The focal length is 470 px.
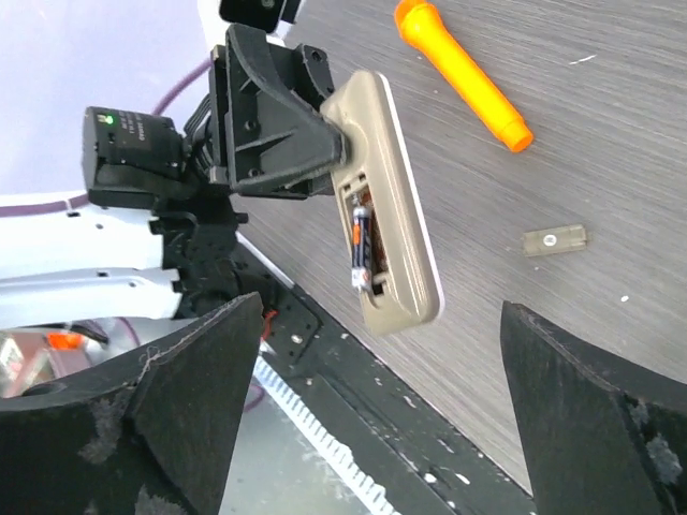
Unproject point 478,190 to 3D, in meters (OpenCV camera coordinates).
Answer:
(0.142, -0.071, 0.477)

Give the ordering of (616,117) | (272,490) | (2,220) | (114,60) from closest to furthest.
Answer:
(2,220)
(616,117)
(272,490)
(114,60)

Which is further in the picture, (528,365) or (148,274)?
(148,274)

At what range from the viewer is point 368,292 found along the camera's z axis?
0.231m

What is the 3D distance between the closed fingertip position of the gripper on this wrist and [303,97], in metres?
0.203

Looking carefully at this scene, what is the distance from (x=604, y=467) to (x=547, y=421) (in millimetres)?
27

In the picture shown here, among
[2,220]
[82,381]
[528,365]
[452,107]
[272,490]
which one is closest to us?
[82,381]

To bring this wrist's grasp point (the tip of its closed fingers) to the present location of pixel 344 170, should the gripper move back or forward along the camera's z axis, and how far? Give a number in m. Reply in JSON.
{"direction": "forward", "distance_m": 0.091}

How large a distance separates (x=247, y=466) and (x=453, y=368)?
0.976 ft

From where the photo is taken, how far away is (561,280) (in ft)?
1.351

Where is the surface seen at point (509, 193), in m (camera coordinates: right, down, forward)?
(0.169, -0.065, 0.457)

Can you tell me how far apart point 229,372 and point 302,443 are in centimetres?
45.5

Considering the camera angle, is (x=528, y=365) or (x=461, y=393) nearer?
(x=528, y=365)

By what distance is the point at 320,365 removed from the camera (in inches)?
21.65

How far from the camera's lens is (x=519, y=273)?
43.6 cm

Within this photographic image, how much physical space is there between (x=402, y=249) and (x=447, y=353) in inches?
11.05

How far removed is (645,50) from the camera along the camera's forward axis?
405 mm

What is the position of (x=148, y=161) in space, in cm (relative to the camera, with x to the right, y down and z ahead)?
(-13.5, -6.7, 33.9)

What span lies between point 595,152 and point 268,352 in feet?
1.422

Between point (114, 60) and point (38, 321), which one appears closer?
point (38, 321)

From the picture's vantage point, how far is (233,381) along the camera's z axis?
0.129 meters

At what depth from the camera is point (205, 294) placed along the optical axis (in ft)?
1.613

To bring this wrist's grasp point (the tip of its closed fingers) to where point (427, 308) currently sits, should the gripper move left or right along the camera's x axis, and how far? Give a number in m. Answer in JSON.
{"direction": "right", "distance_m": 0.027}

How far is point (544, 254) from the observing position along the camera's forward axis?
42.4 centimetres

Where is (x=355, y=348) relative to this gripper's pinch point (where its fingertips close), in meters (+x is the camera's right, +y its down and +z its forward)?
(0.004, 0.085, 0.378)

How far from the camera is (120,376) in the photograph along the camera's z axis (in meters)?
0.087

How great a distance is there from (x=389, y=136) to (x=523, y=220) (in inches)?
10.60
